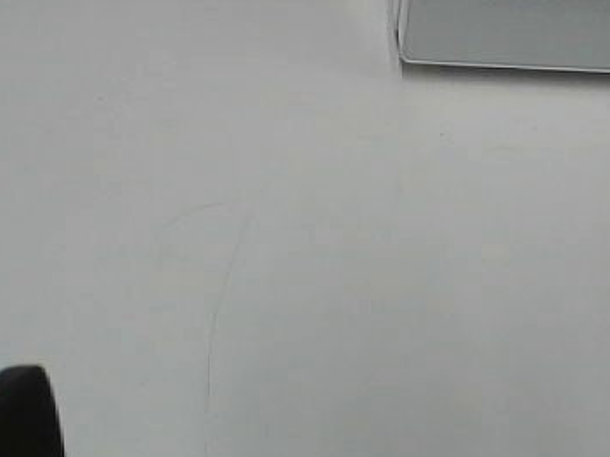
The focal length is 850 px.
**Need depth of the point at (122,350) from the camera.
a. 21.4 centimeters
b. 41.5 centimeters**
b

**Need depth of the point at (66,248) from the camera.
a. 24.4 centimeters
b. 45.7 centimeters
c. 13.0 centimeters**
b

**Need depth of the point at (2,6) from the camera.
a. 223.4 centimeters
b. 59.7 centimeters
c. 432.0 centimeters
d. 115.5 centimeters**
b

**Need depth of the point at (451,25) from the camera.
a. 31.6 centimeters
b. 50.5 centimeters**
b

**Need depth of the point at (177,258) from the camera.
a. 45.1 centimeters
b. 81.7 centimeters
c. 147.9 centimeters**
a

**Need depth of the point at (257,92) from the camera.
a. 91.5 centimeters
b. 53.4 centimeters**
b

